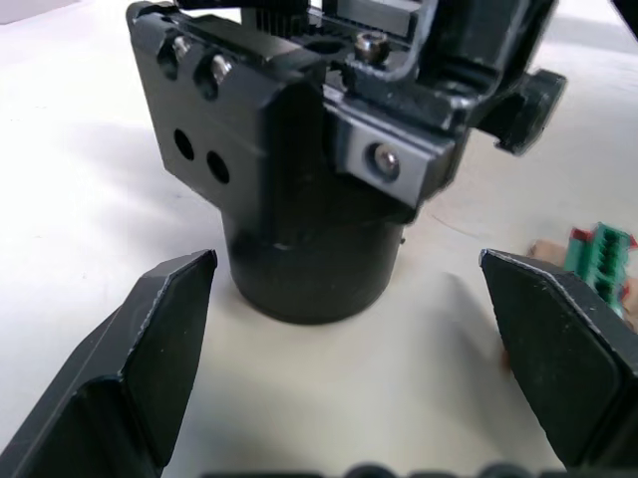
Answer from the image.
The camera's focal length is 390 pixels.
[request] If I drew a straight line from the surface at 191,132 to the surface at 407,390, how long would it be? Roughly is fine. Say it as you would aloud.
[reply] seven centimetres
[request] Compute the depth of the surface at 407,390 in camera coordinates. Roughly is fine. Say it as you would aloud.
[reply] nine centimetres
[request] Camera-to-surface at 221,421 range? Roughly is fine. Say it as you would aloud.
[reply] nine centimetres
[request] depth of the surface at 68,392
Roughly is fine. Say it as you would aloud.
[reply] five centimetres
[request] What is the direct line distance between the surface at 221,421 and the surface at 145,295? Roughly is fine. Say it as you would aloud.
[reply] four centimetres
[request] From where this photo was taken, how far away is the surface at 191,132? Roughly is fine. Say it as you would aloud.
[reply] seven centimetres
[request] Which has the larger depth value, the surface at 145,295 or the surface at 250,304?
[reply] the surface at 250,304
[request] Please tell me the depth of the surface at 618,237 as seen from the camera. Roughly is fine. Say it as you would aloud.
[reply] eleven centimetres
